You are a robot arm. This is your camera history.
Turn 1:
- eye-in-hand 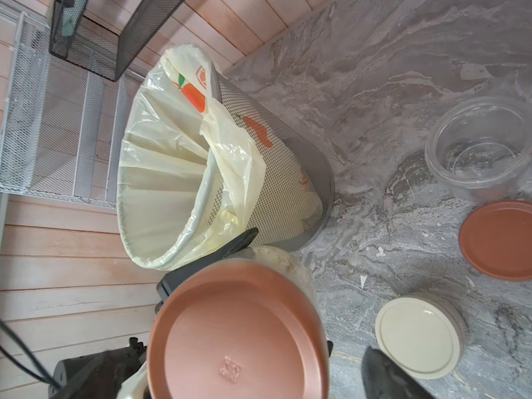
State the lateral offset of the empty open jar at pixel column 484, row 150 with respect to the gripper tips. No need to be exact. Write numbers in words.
Right twelve inches.
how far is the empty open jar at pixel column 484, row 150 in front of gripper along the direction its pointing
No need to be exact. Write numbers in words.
Ten inches.
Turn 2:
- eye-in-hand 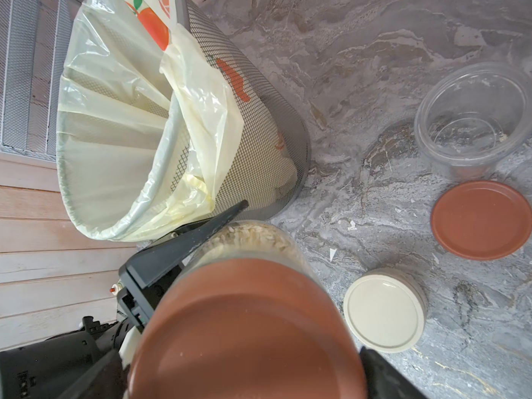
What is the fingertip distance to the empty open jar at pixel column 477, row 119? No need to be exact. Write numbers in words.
Fifteen inches.
